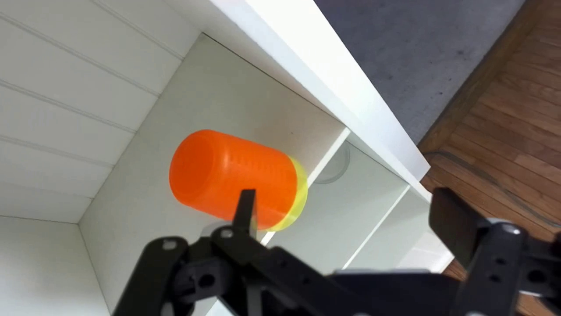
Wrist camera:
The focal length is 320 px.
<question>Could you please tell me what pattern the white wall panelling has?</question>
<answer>Parallel straight grooves</answer>
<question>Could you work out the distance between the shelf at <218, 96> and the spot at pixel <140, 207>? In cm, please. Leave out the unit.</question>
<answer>18.3</answer>
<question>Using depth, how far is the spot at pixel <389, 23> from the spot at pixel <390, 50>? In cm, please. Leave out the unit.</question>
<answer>21.7</answer>
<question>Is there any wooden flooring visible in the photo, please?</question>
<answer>Yes, there is.</answer>
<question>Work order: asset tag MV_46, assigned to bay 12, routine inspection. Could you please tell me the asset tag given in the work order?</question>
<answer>MV_46</answer>
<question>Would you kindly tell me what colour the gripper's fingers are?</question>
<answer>The gripper's fingers are black.</answer>
